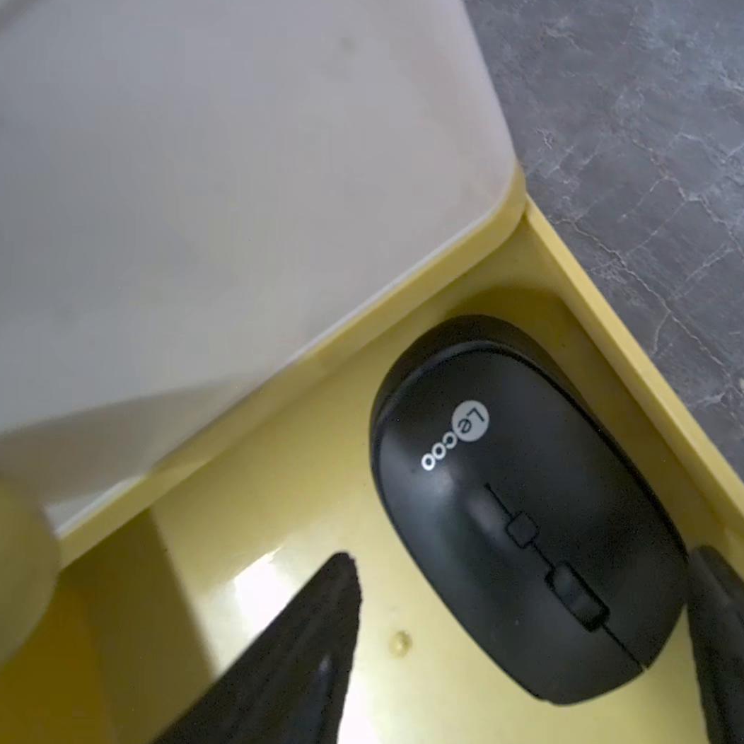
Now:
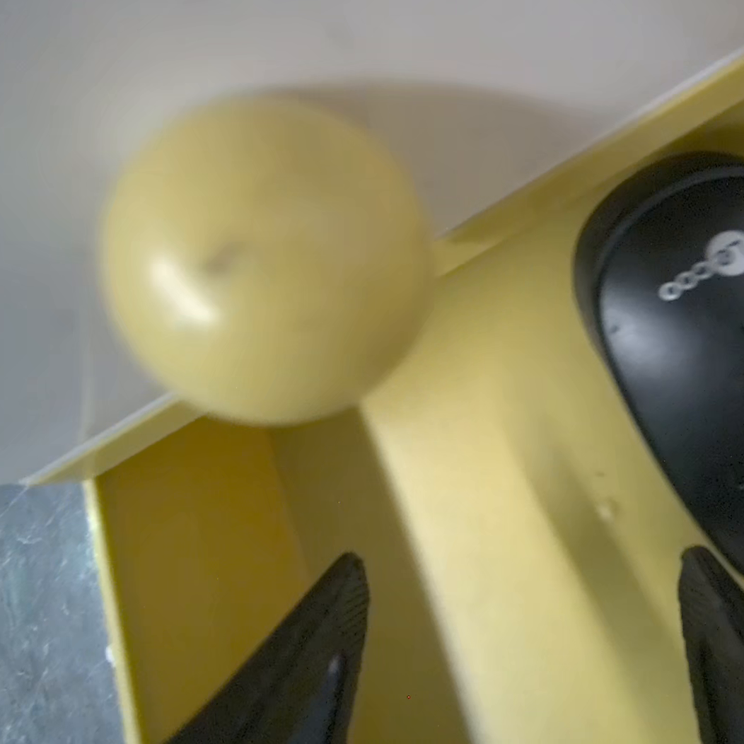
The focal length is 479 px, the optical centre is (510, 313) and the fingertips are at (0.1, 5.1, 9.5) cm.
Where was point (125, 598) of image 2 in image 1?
out of view
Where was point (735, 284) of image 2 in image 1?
[476, 447]
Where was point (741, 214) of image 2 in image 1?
[477, 384]
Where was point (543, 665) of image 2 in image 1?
out of view
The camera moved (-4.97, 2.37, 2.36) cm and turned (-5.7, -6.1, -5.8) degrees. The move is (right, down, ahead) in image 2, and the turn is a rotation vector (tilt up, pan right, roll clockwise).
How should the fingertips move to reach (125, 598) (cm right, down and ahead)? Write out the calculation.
In image 1: out of view, so can't triangulate
Estimated depth ~ 10.1 cm
Right of the camera ~ -8.2 cm
Down from the camera ~ 5.6 cm
Offset = (right, down, depth) - fingertips = (-8.2, 5.6, 10.1) - (0.1, 5.1, 9.5) = (-8.3, 0.5, 0.6) cm
Between the fingers? no
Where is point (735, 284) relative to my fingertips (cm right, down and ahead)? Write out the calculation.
In image 1: (476, 447)
Lens distortion: small
With the camera's turn undone = (476, 447) rotated by (5.7, 6.1, 5.8) degrees = (517, 395)
Parallax in x = 517 - 735 = -218 px
Pixels from centre = 517 - 510 = 7 px
Depth = (focal length * move right - pixels from centre * move ahead) / parallax = (479 * (-4.97) - 7 * 2.36) / (-218) = (-2380.63 - 16.52) / (-218) = -2397.15 / (-218) = 11.0 cm
Right of the camera = (x - centre x) * depth / focal length = (735 - 510) * 11.0 / 479 = 5.2 cm
Down from the camera = (y - centre y) * depth / focal length = (284 - 313) * 11.0 / 479 = -0.7 cm
Offset = (right, down, depth) - fingertips = (5.2, -0.7, 11.0) - (0.1, 5.1, 9.5) = (5.1, -5.8, 1.5) cm
Between the fingers? no
